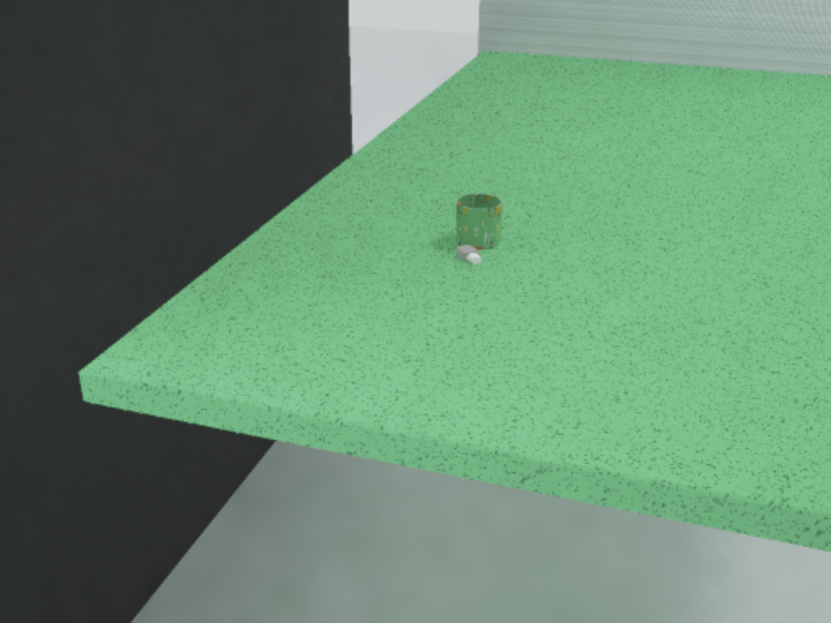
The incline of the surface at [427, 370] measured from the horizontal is 0°.
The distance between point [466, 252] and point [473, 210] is 4.5 centimetres.
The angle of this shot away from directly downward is 63°.
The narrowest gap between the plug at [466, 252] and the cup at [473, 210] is 1.0 centimetres.
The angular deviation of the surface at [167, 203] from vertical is 0°.
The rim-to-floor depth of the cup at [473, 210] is 4.1 centimetres.
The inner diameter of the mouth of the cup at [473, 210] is 4.3 centimetres.
